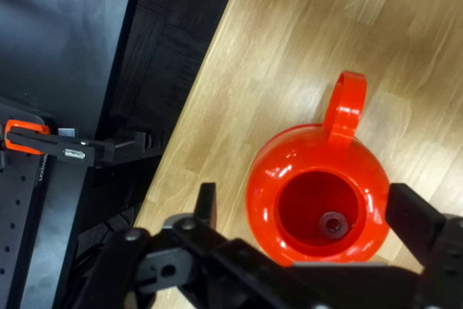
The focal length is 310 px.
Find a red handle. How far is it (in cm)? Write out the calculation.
Position in the image: (346, 105)
Edge pixels: (333, 146), (356, 73)
Size in the image = √((356 - 333)² + (146 - 73)²) = 77 px
True size ≈ 4.6 cm
Distance = focal length × true size / size in the image = 310 × 4.6 / 77 = 18.5 cm
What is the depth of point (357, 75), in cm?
19.2
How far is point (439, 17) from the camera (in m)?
0.246
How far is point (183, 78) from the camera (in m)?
0.999
